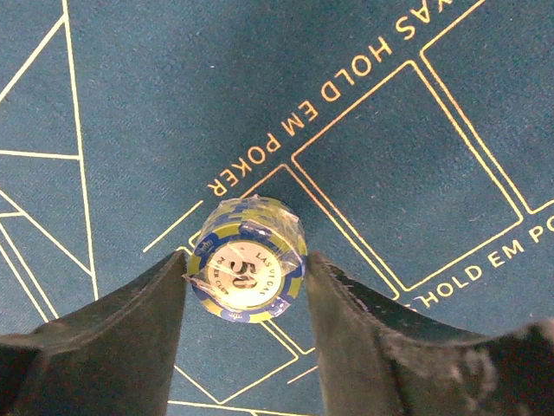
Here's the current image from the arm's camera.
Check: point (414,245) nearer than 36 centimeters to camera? Yep
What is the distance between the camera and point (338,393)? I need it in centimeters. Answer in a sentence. Point (338,393) appears at a camera distance of 9.8 centimeters.
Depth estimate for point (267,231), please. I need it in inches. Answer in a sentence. The distance from the camera to point (267,231) is 5.0 inches.
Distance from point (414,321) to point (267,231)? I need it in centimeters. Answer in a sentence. Point (267,231) and point (414,321) are 5.8 centimeters apart.
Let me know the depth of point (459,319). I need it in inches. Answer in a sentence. From the viewpoint of this photo, point (459,319) is 7.6 inches away.
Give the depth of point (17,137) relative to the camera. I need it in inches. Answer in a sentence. Point (17,137) sits 6.2 inches from the camera.
